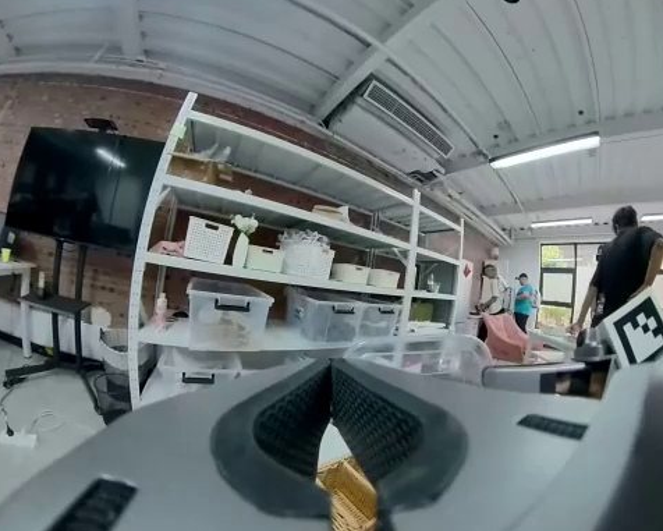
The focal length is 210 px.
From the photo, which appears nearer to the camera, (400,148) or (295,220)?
(295,220)

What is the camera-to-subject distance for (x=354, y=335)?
1483 millimetres

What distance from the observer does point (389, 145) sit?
2084 mm

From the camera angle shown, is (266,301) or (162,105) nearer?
(266,301)

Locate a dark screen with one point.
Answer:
(84, 187)

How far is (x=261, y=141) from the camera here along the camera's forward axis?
1.146 meters

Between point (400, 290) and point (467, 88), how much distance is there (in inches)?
79.29

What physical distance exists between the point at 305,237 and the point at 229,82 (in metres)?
1.645

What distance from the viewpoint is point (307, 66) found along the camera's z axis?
4.846 feet

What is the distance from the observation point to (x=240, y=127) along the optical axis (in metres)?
1.060

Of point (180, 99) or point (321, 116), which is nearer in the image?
point (180, 99)

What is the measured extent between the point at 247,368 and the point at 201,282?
0.636 meters

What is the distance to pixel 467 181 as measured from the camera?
3.022 metres

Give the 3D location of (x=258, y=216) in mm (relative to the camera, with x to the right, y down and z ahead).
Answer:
(-549, -366, 1502)

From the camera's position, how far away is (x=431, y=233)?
2837 millimetres

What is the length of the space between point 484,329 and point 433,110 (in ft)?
10.942

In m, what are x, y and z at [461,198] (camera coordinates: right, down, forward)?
(2.046, -1.033, 2.921)

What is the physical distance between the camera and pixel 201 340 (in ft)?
2.930
